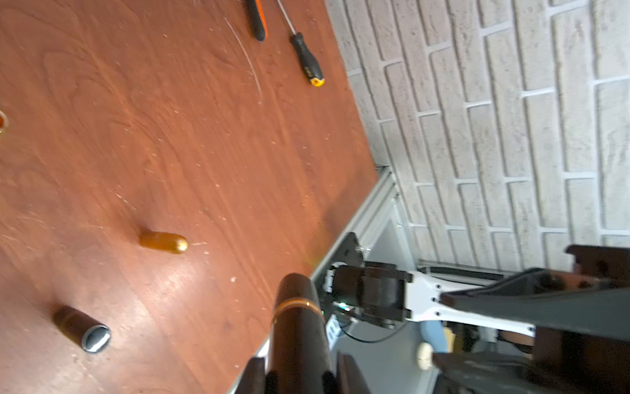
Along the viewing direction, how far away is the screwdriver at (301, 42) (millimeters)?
about 541 millimeters
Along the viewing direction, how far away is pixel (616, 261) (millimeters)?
about 172 millimeters
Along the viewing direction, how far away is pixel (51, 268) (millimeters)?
about 296 millimeters
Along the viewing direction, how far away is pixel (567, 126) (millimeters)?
about 566 millimeters
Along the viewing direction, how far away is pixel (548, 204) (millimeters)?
about 657 millimeters
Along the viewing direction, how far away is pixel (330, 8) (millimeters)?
about 667 millimeters
